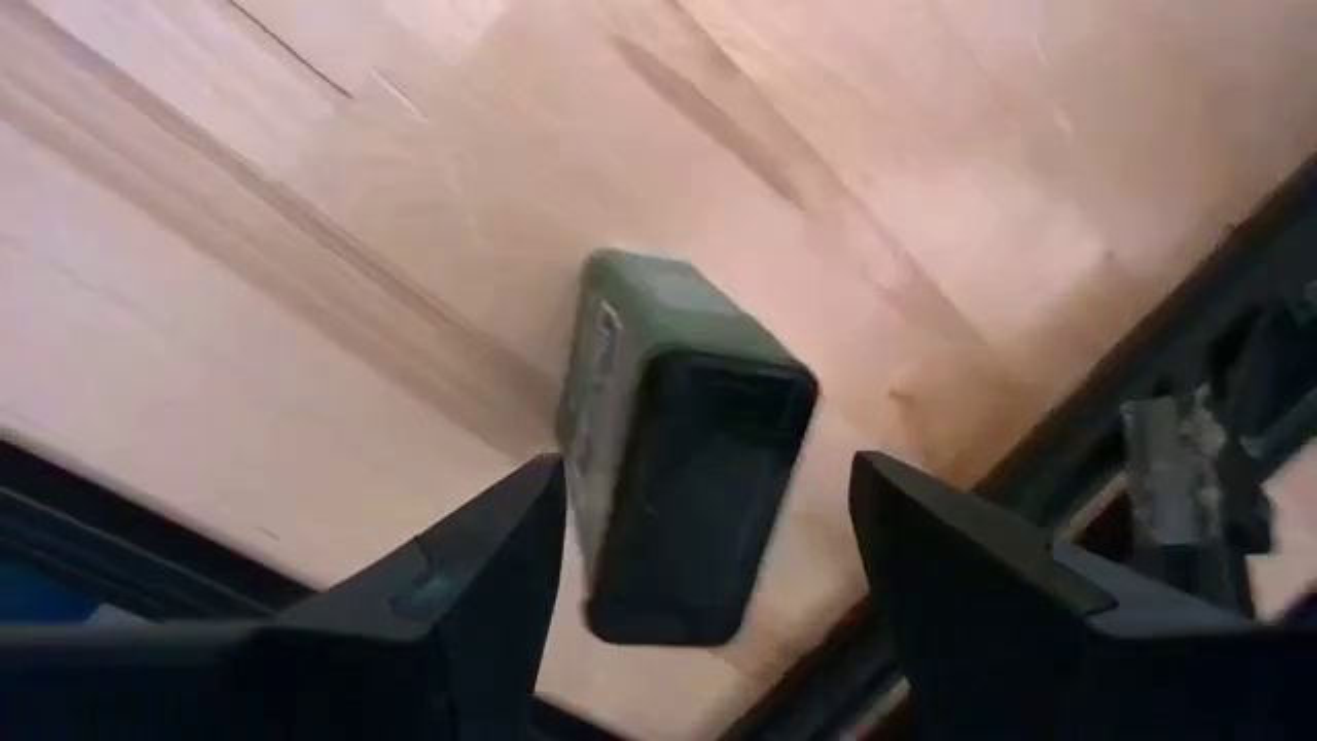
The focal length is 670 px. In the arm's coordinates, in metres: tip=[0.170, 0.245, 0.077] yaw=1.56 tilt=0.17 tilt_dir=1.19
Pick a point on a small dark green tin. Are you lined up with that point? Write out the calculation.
Small dark green tin: at (680, 441)
Where the gripper would land: (702, 444)
Offset right in the picture ≈ -0.004 m
Offset up in the picture ≈ 0.001 m
Picture right, in the arm's axes = (cos(yaw), sin(yaw)) = (cos(1.56), sin(1.56)) = (0.011, 1.000)
Picture up, in the arm's axes = (-sin(yaw), cos(yaw)) = (-1.000, 0.011)
Move = offset right × picture right + offset up × picture up = -0.004 × (0.011, 1.000) + 0.001 × (-1.000, 0.011) = (-0.001, -0.004) m
Target = tip + move = (0.170, 0.245) + (-0.001, -0.004) = (0.169, 0.241) m
Distance to move = √((-0.001)² + (-0.004)²) = 0.004 m
Lined up (within 0.02 m)? 0.004 < 0.02, so yes
